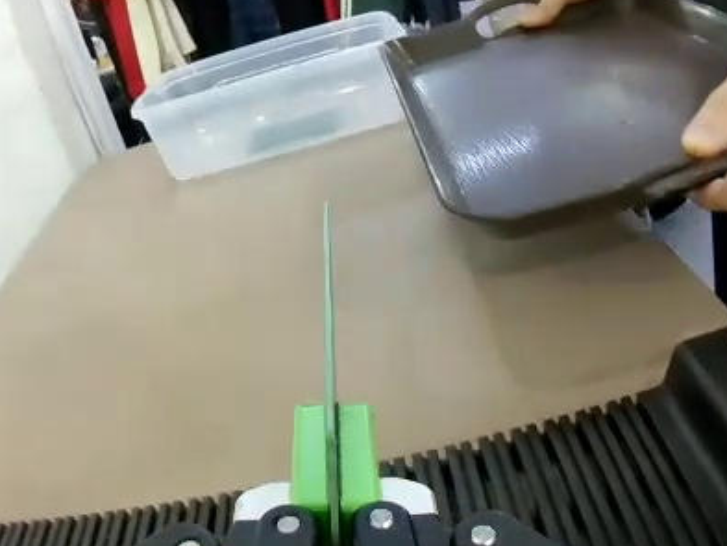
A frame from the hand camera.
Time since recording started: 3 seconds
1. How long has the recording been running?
3 seconds
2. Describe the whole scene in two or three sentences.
A green and black gripper points out over a brown surface. A clear plastic bin sits at the far side, and a person's hands hold a dark, shallow tray on the right. Clothes or fabrics in several colours are visible in the background.
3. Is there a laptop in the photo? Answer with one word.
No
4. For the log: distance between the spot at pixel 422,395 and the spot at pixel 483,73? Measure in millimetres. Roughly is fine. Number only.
295
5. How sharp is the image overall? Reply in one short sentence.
The image is somewhat soft and slightly blurry.
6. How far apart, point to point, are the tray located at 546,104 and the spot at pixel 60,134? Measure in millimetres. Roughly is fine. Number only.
1745
